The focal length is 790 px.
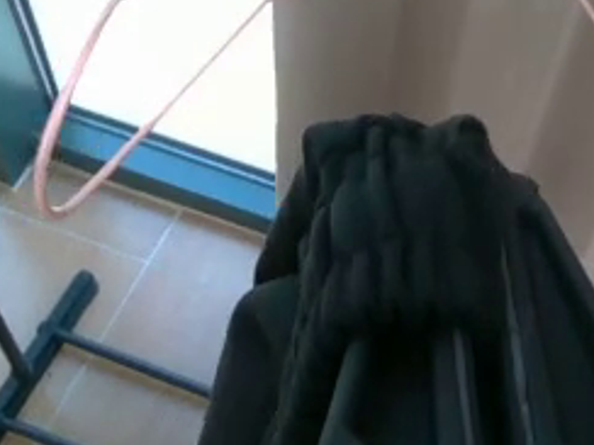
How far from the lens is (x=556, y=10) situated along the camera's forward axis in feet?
2.322

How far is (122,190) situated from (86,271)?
0.602 ft

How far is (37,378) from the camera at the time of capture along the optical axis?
1377 millimetres

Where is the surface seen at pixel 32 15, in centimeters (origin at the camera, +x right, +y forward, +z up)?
(-44.9, 145.4, 36.0)

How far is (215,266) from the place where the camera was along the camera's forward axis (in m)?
1.498

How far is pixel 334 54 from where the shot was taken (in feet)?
2.814

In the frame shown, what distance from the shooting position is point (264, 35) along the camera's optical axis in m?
1.238

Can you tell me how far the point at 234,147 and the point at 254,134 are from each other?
0.076 m

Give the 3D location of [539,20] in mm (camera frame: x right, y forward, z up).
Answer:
(229, 718, 190)

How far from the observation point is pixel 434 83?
0.807m

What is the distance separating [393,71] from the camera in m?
0.869

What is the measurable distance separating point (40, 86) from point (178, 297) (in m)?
0.491

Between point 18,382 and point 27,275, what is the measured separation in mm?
225

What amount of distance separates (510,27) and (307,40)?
21.9 cm

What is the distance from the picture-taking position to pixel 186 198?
1547 mm

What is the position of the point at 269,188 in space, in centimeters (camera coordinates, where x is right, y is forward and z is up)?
(-4.4, 152.4, 6.4)

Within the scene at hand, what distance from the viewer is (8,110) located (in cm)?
150.7
